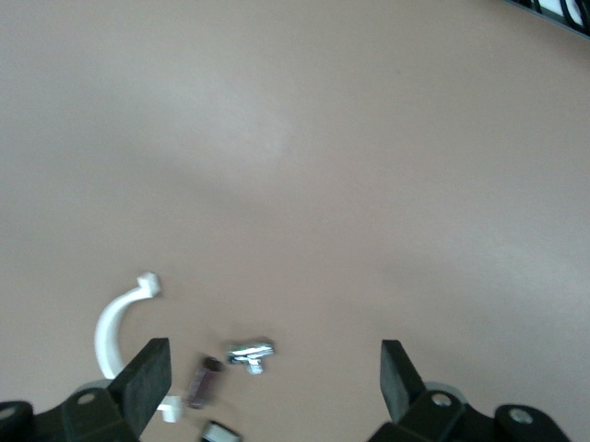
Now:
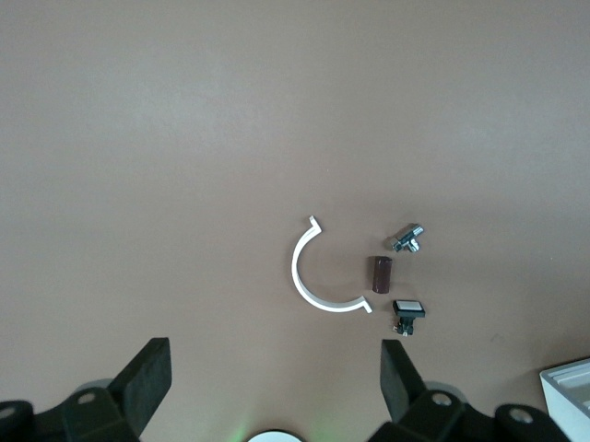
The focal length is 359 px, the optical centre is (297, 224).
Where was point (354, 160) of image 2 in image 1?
[225, 231]
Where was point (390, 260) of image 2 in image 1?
[221, 370]
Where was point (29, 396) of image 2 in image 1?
out of view
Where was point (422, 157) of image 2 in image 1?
[306, 264]
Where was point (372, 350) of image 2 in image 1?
out of view
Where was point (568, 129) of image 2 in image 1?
[501, 311]
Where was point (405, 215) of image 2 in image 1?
[259, 323]
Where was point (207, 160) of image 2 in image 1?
[67, 158]
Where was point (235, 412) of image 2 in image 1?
out of view
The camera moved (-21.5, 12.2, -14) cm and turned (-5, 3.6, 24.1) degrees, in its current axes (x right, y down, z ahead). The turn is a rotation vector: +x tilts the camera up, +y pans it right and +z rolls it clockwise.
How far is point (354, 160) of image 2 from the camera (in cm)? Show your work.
Same point in image 1: (225, 231)
Lens distortion: small
With the camera's turn undone = (225, 231) rotated by (5, -3.6, -24.1) degrees = (205, 234)
Shift in x = 205 - 354 = -149 px
Pixels from centre = 205 - 297 = -92 px
Depth = (focal length * move right - pixels from centre * move ahead) / shift = (359 * (-21.5) - (-92) * (-14)) / (-149) = (-7718.5 - 1288) / (-149) = -9006.5 / (-149) = 60.4 cm
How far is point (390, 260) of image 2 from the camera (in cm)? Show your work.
Same point in image 1: (221, 370)
Lens distortion: small
With the camera's turn undone = (221, 370) rotated by (5, -3.6, -24.1) degrees = (259, 359)
Shift in x = 259 - 390 = -131 px
Pixels from centre = 259 - 297 = -38 px
Depth = (focal length * move right - pixels from centre * move ahead) / shift = (359 * (-21.5) - (-38) * (-14)) / (-131) = (-7718.5 - 532) / (-131) = -8250.5 / (-131) = 63.0 cm
